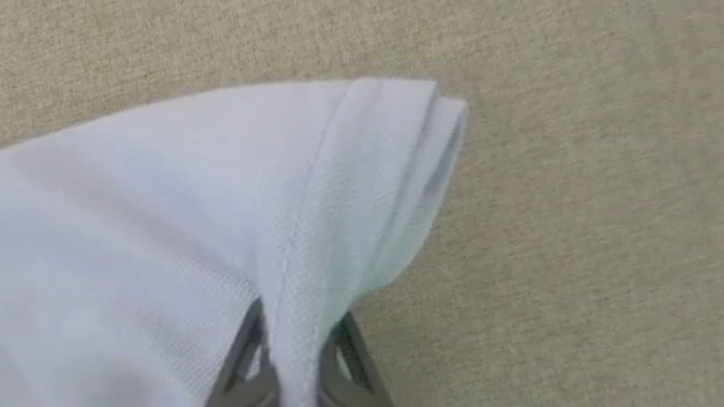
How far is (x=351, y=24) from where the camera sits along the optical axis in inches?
7.34

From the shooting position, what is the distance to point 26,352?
15.8 centimetres

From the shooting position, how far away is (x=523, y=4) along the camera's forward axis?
185mm

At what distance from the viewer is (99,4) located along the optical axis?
194 millimetres

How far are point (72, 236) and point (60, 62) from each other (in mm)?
71

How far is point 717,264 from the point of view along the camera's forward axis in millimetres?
171

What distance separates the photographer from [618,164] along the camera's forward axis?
0.581 feet

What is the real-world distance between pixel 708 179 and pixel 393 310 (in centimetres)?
10.5

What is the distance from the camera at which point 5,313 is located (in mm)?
163

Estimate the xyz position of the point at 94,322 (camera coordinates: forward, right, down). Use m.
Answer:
(0.157, -0.085, 0.038)

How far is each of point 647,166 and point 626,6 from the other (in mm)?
53

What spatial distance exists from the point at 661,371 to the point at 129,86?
0.656ft

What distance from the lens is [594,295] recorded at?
172 millimetres

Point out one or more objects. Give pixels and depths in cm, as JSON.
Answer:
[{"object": "garment", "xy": [44, 286], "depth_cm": 16.4}]

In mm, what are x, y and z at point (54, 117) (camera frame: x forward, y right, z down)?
(186, -114, -32)
